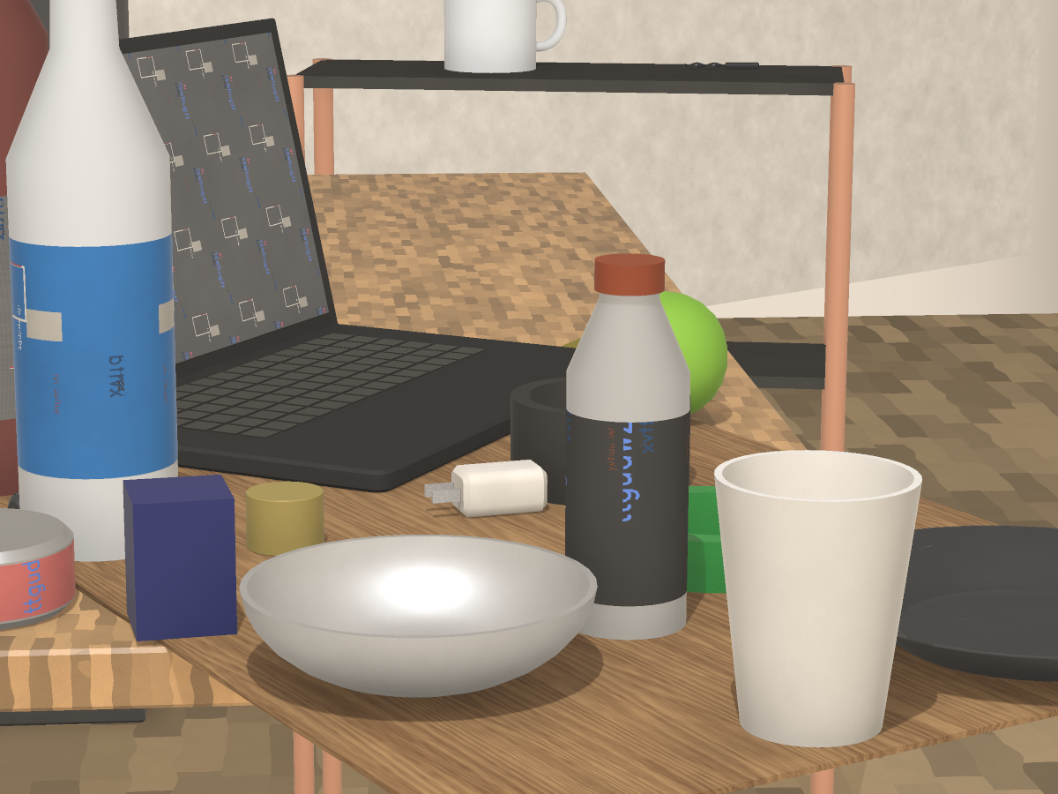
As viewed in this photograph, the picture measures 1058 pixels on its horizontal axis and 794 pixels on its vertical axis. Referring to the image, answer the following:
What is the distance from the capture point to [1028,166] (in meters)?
6.72

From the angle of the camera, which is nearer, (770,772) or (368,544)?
(770,772)

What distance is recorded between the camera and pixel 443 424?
1475 mm

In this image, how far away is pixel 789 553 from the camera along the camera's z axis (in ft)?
3.24

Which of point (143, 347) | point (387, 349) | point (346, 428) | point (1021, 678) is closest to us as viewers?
point (1021, 678)

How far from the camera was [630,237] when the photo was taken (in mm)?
2189

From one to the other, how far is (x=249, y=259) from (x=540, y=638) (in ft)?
2.24

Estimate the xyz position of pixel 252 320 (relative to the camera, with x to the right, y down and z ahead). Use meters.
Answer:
(-0.173, -0.048, 1.667)

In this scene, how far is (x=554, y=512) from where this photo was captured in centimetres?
134.3

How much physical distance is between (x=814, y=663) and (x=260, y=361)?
2.295ft

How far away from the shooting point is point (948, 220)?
656.2 cm

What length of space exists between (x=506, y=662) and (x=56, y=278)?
1.057ft

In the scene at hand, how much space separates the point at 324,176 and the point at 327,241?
37.3cm

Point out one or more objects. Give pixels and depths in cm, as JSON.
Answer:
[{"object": "cylinder", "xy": [284, 517], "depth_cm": 125.8}, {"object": "bottle", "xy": [629, 454], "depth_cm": 112.2}]

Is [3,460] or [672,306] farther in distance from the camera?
[672,306]

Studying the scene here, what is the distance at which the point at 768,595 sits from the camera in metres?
1.00

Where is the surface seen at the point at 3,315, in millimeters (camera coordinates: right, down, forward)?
(-266, -41, 1350)

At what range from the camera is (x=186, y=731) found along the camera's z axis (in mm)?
3317
